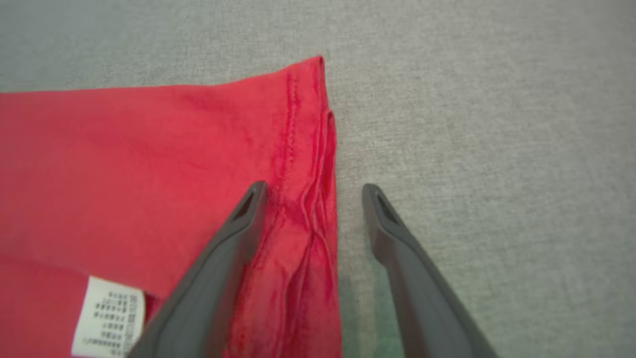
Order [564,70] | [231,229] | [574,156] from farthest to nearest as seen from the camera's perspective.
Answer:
[564,70], [574,156], [231,229]

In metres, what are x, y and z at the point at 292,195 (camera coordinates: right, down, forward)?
(-0.010, 0.008, 0.100)

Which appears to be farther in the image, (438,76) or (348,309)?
(438,76)

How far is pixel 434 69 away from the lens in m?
0.126

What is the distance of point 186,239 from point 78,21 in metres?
0.228

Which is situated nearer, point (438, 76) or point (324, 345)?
point (324, 345)

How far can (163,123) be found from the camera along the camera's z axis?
119 millimetres

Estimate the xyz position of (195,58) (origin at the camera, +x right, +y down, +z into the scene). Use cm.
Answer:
(-7.4, -7.0, 14.4)

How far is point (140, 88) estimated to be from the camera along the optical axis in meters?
0.131

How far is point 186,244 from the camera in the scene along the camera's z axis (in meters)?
0.096

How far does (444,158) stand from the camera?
105mm

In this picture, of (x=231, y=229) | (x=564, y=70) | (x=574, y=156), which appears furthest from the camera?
(x=564, y=70)

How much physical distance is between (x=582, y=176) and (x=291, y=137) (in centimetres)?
12.6

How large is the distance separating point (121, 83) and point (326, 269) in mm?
159

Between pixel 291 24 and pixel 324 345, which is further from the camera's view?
pixel 291 24

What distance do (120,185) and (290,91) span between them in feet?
0.294

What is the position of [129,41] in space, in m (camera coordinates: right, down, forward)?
(-0.129, -0.092, 0.161)

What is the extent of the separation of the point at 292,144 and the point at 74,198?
102 millimetres

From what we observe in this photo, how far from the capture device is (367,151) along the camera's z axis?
0.356 ft

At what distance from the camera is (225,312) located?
65 mm

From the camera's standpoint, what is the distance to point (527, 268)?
0.283ft

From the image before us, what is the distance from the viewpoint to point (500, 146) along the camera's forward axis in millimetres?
105

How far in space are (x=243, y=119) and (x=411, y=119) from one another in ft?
0.262
